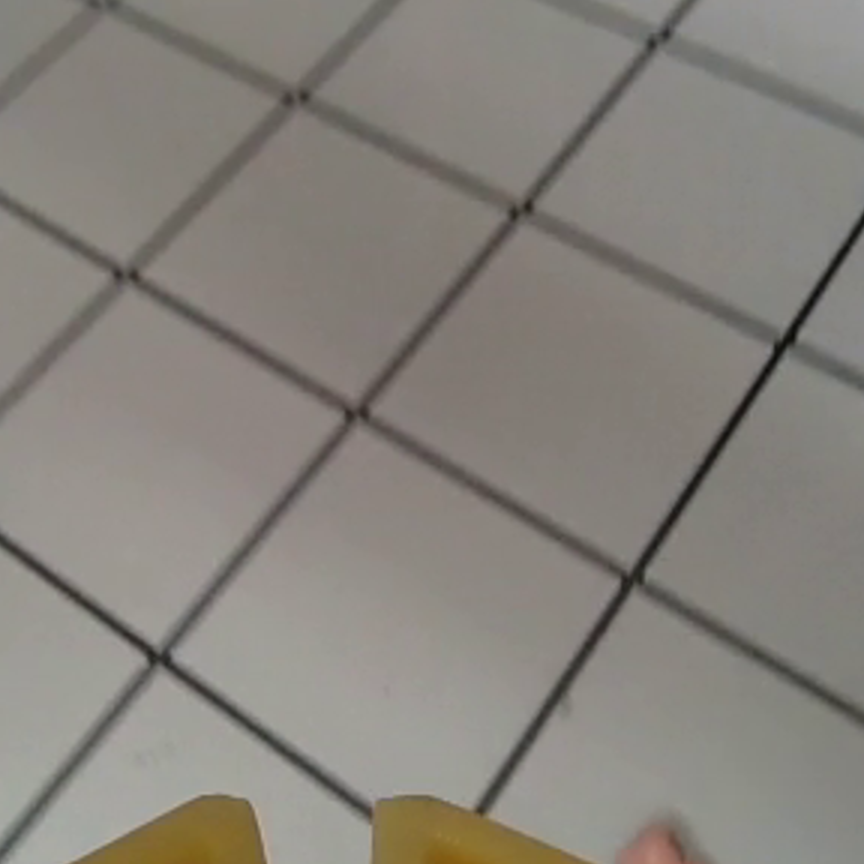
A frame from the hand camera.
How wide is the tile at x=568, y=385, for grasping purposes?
9.3 cm

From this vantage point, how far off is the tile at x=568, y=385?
Approximately 38.3 cm.

